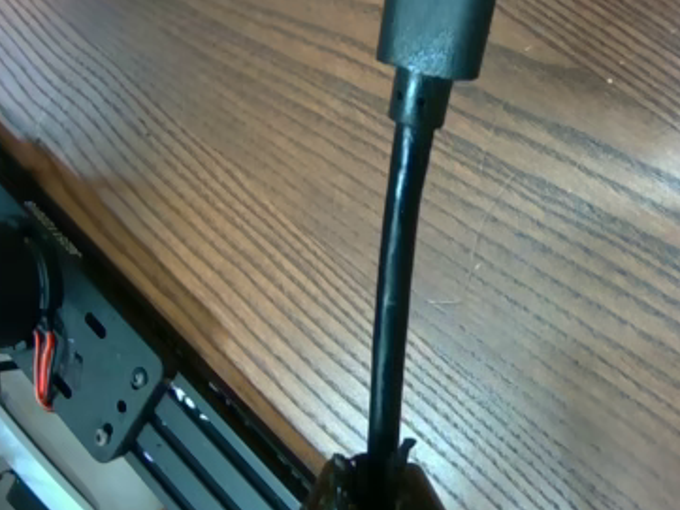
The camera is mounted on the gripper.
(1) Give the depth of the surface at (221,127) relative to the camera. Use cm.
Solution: Roughly 29.5 cm.
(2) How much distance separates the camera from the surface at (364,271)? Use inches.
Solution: Around 10.3 in.
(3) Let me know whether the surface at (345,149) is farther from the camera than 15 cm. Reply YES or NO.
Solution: YES
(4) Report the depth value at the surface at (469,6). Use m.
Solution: It's about 0.074 m away.
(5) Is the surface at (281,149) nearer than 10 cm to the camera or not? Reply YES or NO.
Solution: NO
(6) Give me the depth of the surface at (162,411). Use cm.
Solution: Estimated at 29.8 cm.
